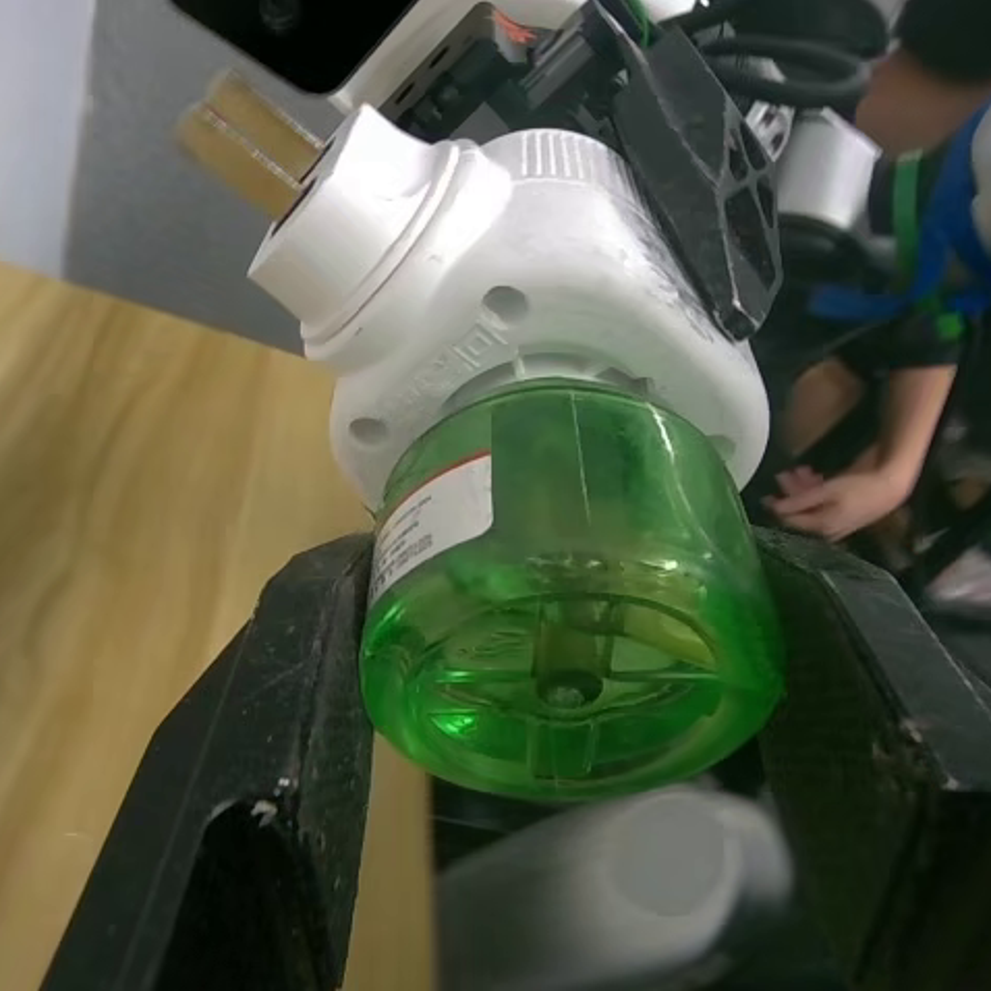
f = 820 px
In the real world, how wide is the green liquid bottle?
0.038 m
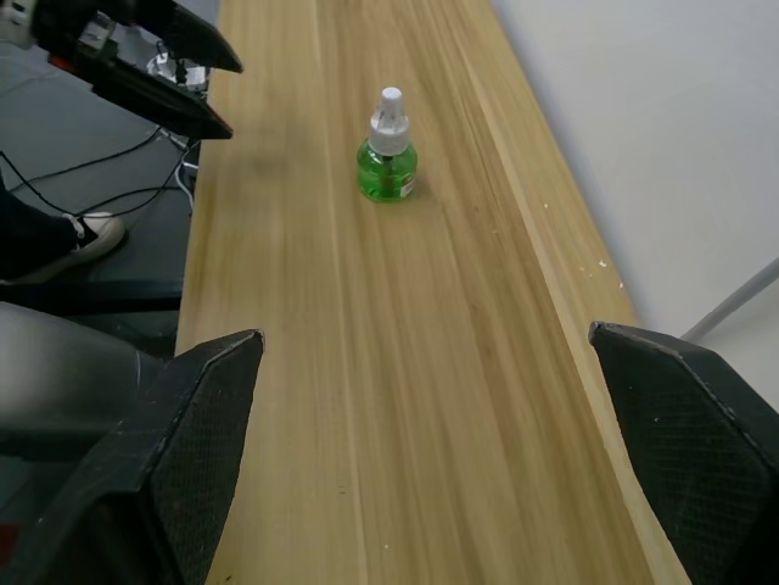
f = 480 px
In the real world, how wide is the bottle?
0.033 m
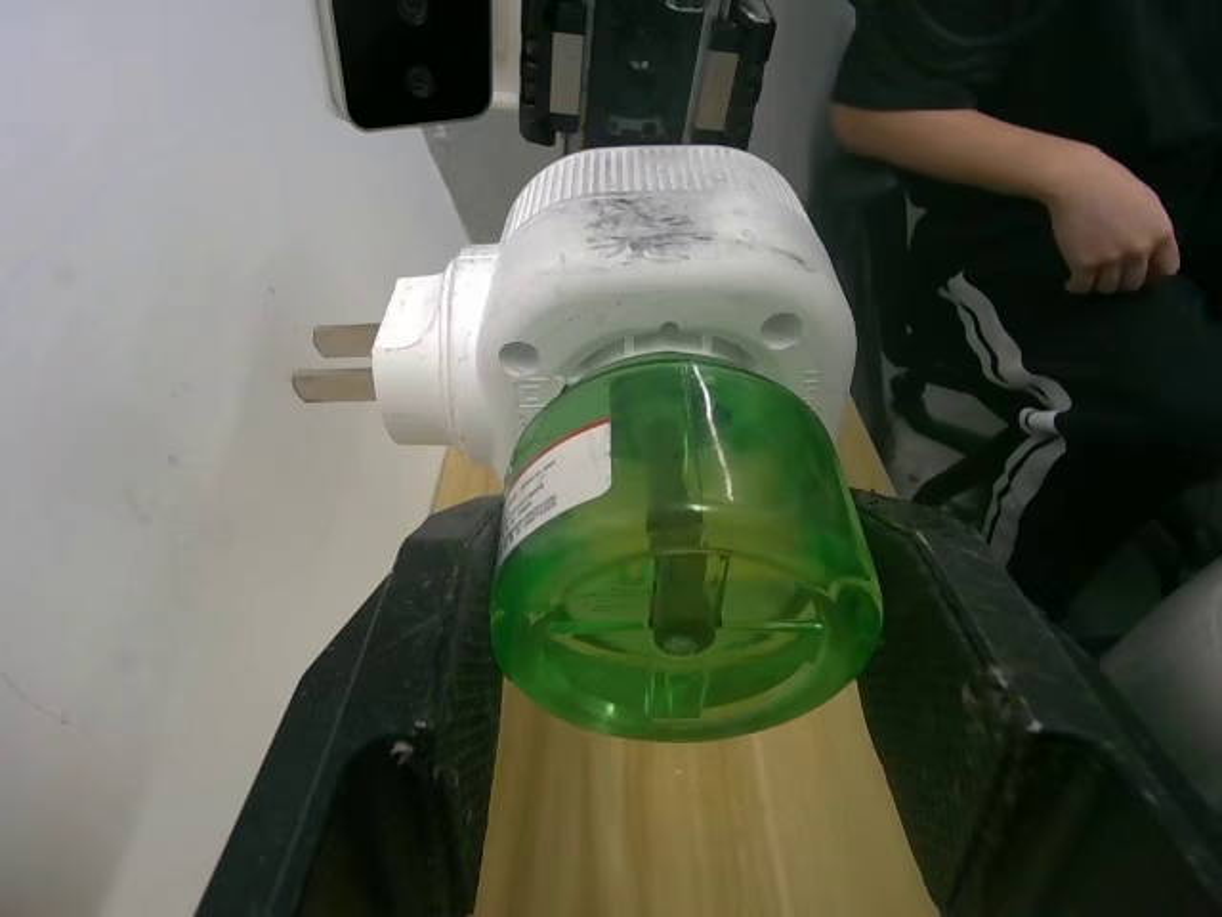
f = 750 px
In the real world, how wide is the green bottle?
0.039 m
